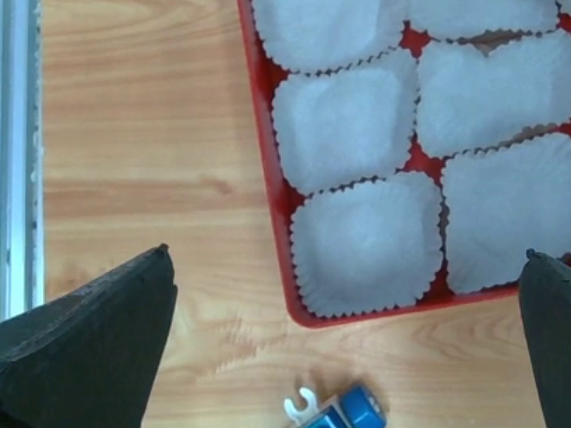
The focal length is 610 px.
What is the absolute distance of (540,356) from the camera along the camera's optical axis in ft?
0.42

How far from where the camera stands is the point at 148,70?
37.2 cm

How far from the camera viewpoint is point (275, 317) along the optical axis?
1.154 ft

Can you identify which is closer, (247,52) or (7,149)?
(247,52)

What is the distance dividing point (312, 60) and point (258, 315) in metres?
0.15

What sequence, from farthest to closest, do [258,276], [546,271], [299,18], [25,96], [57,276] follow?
[25,96] → [57,276] → [258,276] → [299,18] → [546,271]

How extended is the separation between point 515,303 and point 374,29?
0.17 metres

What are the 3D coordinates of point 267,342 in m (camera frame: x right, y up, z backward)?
(-0.009, -0.073, -0.352)

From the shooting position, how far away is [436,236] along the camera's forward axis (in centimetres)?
31.3

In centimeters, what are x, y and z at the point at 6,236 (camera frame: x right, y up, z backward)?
(-18.9, -1.5, -43.6)

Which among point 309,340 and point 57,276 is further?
point 57,276

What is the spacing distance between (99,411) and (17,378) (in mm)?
29

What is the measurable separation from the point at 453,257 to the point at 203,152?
0.16 meters

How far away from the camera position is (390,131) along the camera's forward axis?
1.066 feet

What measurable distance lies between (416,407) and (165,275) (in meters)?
0.23

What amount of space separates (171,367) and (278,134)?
15.0 cm

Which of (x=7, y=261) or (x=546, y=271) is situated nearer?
(x=546, y=271)

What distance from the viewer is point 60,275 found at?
380 mm

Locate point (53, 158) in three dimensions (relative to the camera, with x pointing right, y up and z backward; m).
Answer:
(-0.140, 0.034, -0.383)

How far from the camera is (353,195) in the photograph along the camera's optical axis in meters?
0.32

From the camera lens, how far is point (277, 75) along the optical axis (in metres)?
0.34

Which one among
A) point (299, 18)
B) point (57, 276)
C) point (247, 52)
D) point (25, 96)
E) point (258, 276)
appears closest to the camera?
point (247, 52)

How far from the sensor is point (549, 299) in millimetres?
122
